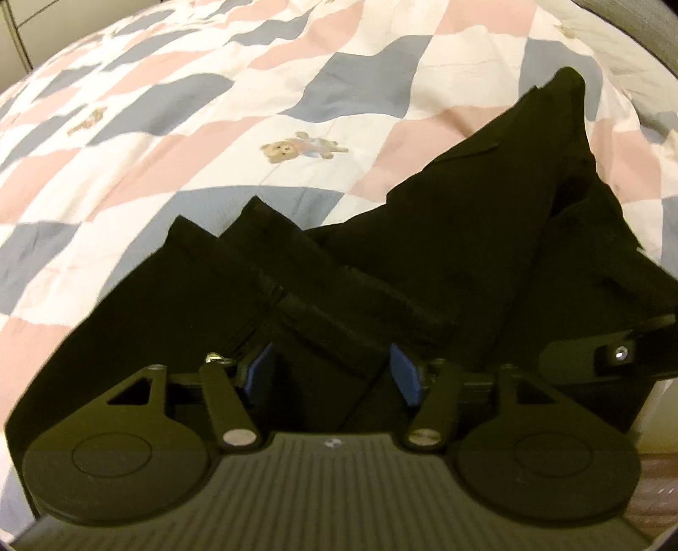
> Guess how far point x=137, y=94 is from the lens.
Approximately 33.4 cm.
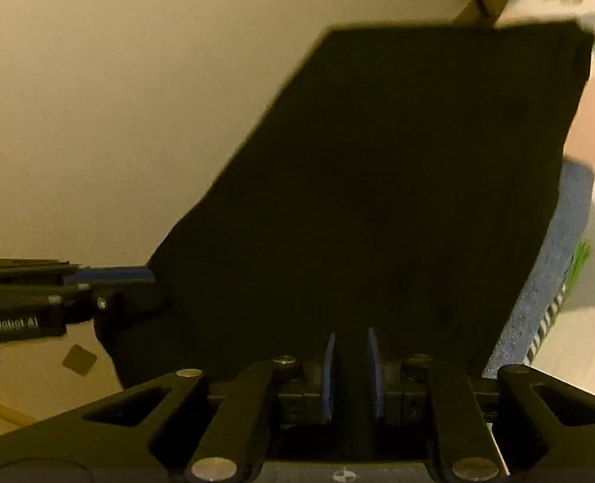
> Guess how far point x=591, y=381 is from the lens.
Approximately 23.8 cm.
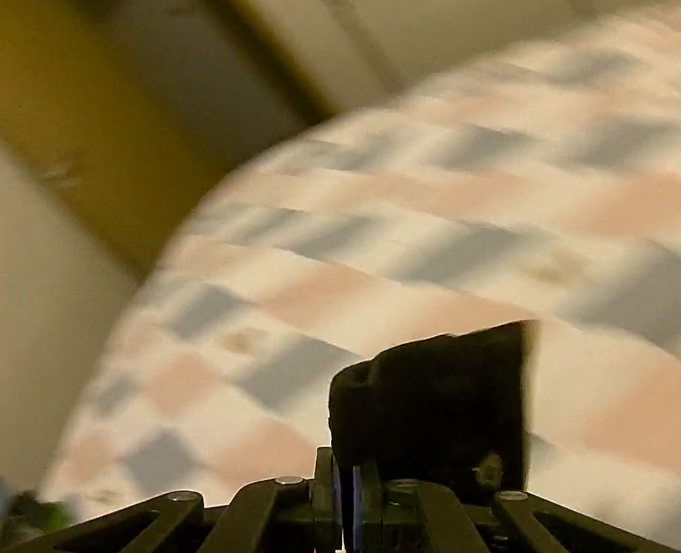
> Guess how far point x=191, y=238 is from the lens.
Approximately 134.9 cm.
